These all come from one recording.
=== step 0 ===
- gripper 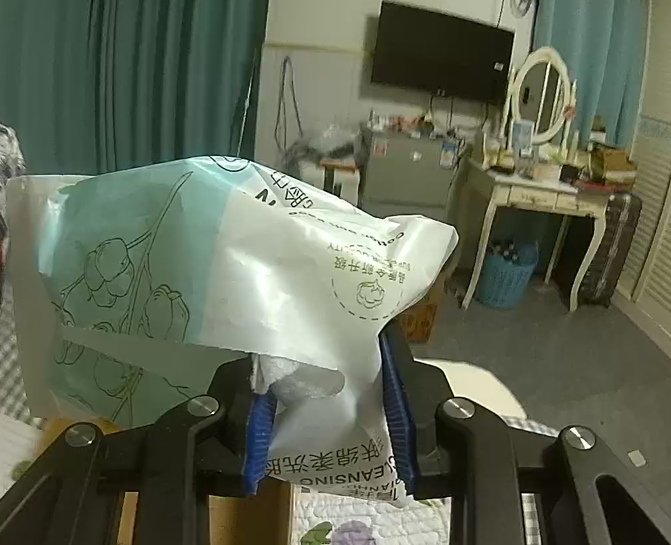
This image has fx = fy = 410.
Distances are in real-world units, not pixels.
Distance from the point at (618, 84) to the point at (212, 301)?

266 centimetres

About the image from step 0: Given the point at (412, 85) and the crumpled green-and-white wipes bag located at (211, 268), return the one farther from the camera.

The point at (412, 85)

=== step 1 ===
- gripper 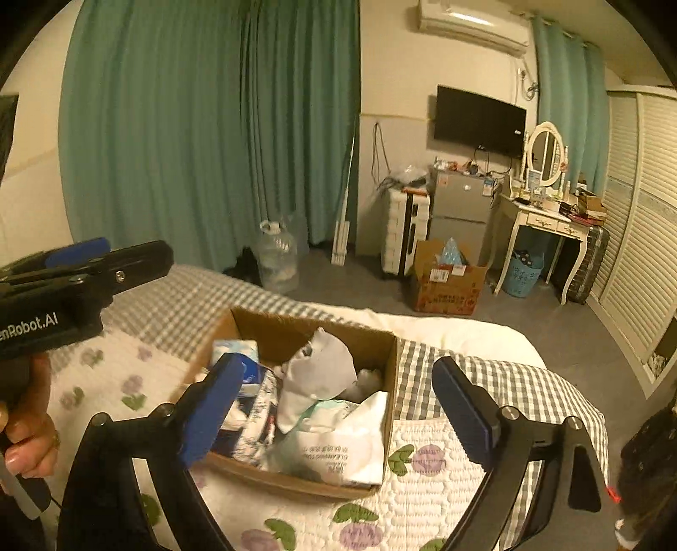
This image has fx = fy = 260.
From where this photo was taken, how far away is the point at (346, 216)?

202 centimetres

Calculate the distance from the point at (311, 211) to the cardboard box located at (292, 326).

189 centimetres

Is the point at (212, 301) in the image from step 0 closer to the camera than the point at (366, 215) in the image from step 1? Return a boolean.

True

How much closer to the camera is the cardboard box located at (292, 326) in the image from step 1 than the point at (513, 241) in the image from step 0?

180 centimetres

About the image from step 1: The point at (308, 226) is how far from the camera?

215 centimetres

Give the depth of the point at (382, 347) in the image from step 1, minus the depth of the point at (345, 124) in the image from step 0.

-162 centimetres

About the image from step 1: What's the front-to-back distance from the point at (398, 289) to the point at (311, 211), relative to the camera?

33 centimetres

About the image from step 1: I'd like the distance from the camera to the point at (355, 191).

191 centimetres

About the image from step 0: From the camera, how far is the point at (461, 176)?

201 centimetres

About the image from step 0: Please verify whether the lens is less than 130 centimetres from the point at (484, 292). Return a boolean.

False

